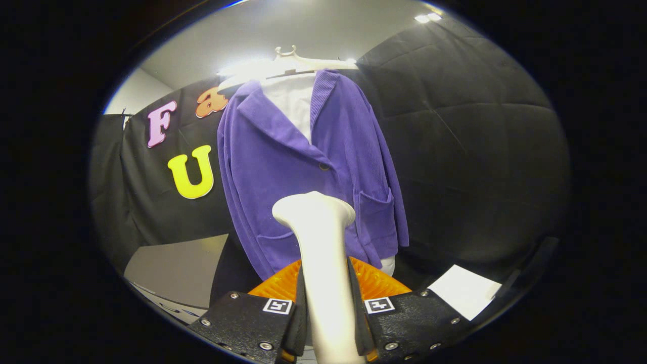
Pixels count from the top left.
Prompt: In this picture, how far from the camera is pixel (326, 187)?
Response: 13.2 inches from the camera.

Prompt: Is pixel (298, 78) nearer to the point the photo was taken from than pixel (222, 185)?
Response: yes

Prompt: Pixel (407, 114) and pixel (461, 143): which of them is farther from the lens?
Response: Pixel (407, 114) is the more distant one.

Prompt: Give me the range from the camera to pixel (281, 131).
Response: Approximately 11.6 inches.

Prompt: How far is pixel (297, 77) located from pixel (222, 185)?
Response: That's roughly 30.7 inches.

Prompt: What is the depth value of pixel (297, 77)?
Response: Estimated at 12.0 inches.

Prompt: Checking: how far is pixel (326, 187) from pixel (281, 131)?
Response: 6.2 inches or so.

